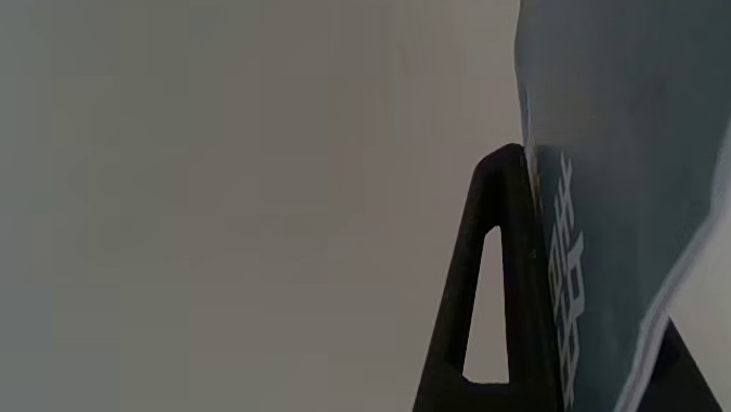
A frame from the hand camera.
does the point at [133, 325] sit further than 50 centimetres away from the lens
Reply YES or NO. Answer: NO
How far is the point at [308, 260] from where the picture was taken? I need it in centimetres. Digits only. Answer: 26.2
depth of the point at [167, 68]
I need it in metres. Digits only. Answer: 0.192
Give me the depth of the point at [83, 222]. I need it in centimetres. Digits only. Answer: 22.4
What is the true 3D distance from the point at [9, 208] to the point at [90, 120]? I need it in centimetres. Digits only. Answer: 3.9
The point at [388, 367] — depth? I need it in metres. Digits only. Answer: 0.333
